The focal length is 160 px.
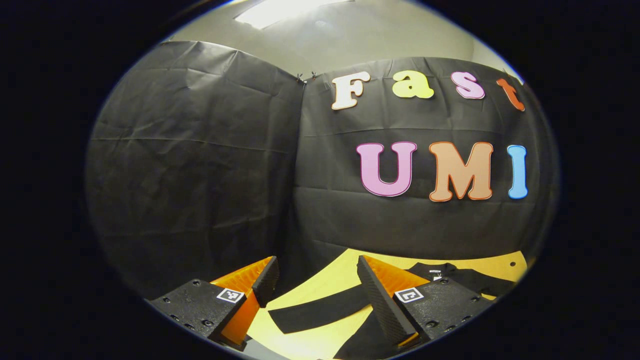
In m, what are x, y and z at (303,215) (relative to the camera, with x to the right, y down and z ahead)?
(-0.106, 0.236, 0.968)

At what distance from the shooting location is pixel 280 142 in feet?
2.981

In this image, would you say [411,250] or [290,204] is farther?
[290,204]

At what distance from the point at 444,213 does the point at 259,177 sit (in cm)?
91.7

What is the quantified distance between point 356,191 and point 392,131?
1.329 feet

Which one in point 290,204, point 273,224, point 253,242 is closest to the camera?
point 253,242

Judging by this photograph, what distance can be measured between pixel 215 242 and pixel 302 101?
48.26 inches

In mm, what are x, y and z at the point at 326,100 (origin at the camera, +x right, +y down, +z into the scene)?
(46, -653, 977)

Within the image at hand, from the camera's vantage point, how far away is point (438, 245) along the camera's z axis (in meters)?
0.544

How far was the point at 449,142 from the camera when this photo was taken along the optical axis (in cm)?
53.0

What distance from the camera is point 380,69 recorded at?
729 millimetres

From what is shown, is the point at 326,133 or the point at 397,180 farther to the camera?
the point at 326,133

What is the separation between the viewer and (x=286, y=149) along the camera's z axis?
37.23 inches

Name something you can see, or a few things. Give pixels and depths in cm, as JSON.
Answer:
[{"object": "wooden table", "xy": [345, 272], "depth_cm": 52.6}, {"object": "black booth wall", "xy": [199, 165], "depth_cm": 49.0}]

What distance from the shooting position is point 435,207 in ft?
1.890

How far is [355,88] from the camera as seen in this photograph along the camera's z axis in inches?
33.26

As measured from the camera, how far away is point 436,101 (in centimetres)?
55.1

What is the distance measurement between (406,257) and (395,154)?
1.935ft
